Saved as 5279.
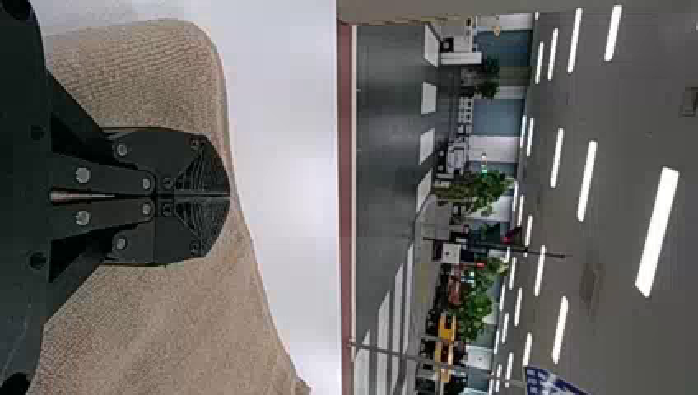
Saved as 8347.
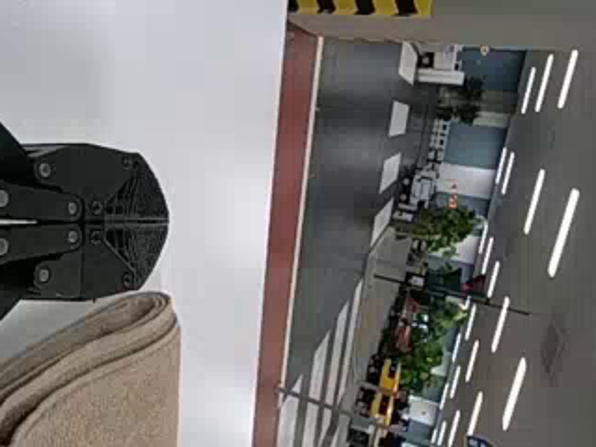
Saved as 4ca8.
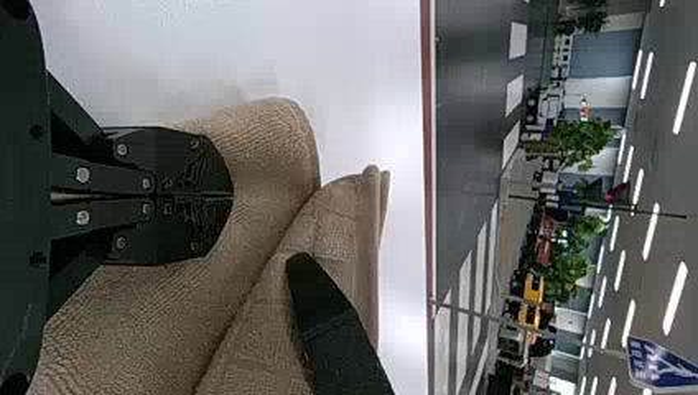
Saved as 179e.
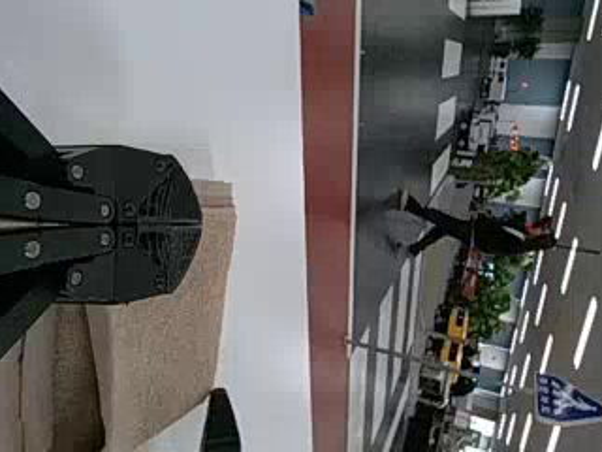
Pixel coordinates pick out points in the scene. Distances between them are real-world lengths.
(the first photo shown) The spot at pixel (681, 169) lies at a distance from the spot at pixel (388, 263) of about 10 ft.
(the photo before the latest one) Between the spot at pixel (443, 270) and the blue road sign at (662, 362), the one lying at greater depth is the spot at pixel (443, 270).
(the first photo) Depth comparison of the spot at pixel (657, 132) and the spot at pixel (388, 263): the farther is the spot at pixel (388, 263).
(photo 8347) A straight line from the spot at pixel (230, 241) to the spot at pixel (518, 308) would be 26 ft long.
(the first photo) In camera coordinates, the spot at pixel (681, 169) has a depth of 10 ft.
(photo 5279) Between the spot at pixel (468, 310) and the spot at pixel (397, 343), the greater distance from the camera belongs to the spot at pixel (468, 310).
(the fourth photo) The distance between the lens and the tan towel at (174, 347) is 1 ft.
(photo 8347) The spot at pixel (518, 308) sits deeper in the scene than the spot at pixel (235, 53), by 22 ft.
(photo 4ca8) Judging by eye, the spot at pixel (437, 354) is 12 ft from the camera.
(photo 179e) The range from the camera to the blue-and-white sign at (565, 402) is 9 ft.
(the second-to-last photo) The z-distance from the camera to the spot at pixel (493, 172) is 17 ft.
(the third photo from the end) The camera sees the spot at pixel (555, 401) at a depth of 15 ft.
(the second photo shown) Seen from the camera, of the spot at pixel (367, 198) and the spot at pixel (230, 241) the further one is the spot at pixel (367, 198).
